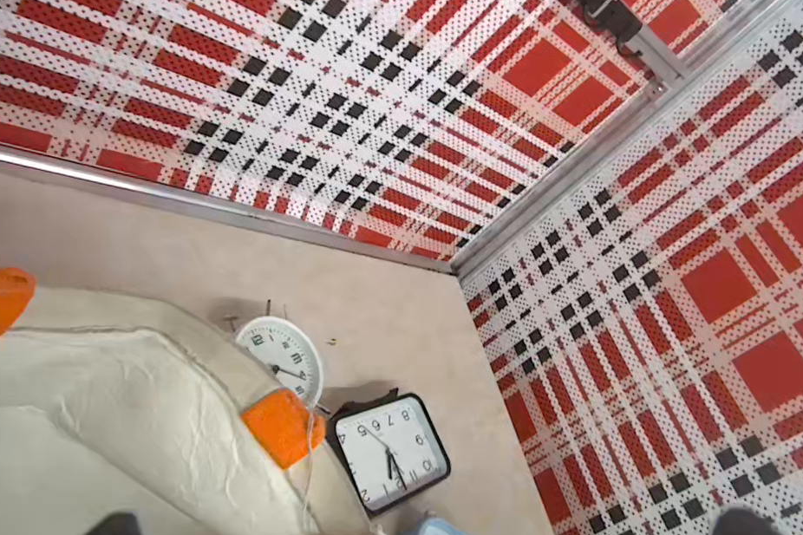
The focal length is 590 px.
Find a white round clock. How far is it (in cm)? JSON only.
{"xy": [270, 336], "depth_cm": 58.7}
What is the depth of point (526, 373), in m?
0.929
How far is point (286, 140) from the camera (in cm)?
72.6
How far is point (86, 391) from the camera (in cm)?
35.4
